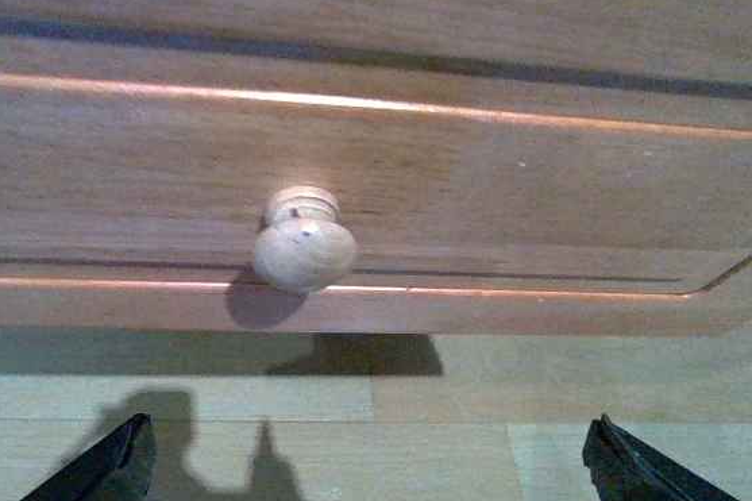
How much farther forward along the gripper's axis is the open drawer seen at (496, 155) than the fingertips?
Options: 1.0 inches | 2.1 inches
Answer: 2.1 inches
What planar move lines the claw up with the open drawer seen at (496, 155), no forward motion?
Options: 1.3 inches right and 1.6 inches up | 1.3 inches right and 1.6 inches down | 1.3 inches left and 1.6 inches down | 1.3 inches left and 1.6 inches up
Answer: 1.3 inches right and 1.6 inches up
